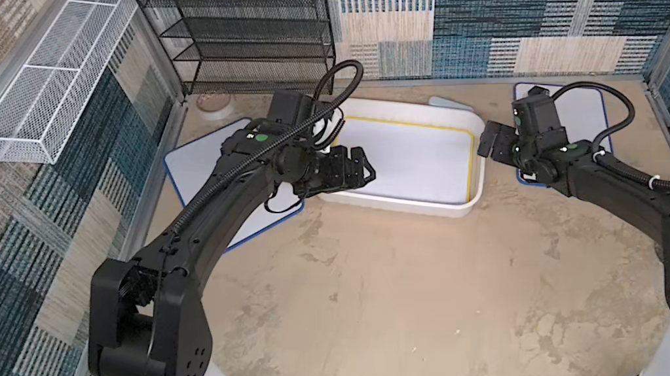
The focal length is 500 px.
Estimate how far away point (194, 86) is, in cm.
112.7
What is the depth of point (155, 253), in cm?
47.1
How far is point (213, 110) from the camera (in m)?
1.171
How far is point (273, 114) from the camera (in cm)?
68.5
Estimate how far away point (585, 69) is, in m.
1.263
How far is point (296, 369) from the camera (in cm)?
81.7
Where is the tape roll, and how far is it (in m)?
(215, 106), 1.185 m
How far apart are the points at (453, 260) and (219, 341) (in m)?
0.435
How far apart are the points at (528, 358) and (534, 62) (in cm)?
70.0
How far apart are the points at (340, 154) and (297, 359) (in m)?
0.365
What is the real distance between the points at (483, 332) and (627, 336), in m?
0.248
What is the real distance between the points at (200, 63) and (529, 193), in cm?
80.0
